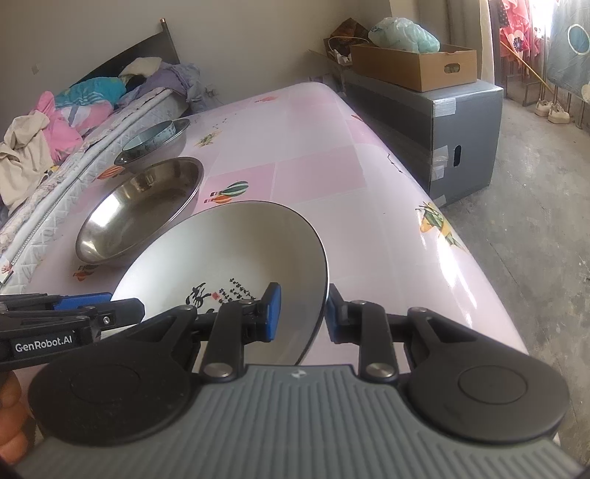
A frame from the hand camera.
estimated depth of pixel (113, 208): 33.8 cm.
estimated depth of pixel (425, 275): 18.1 cm.
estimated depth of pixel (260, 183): 32.3 cm.
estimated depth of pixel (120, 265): 25.1 cm.
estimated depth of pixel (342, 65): 139.7 cm.
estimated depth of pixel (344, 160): 31.8 cm.
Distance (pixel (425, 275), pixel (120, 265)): 29.1 cm.
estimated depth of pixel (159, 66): 151.3 cm.
